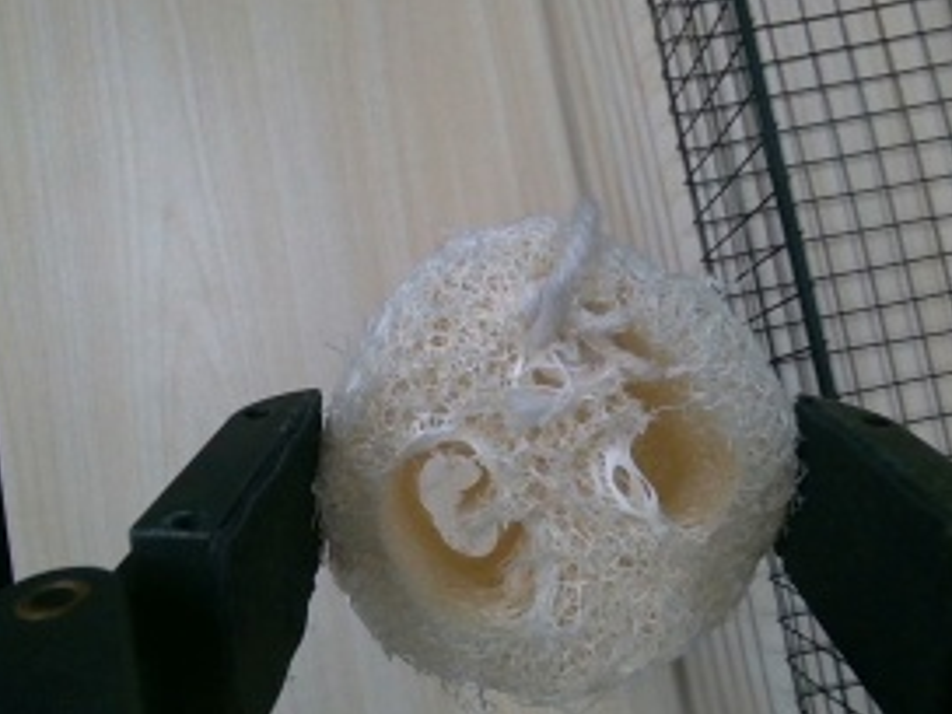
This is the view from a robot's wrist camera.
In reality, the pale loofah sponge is 0.049 m wide.
